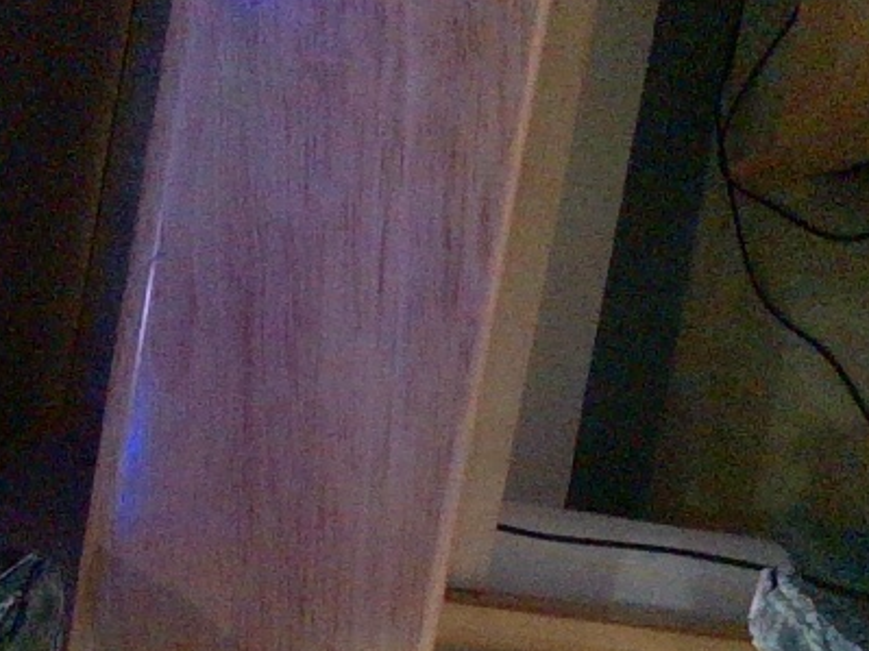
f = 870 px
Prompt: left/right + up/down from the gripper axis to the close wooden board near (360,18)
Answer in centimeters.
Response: It's 0.5 cm to the left and 5.8 cm up.

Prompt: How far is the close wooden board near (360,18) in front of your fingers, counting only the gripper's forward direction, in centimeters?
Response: I'd say 3.3 cm.

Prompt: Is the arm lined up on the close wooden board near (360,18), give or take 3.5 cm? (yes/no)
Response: no

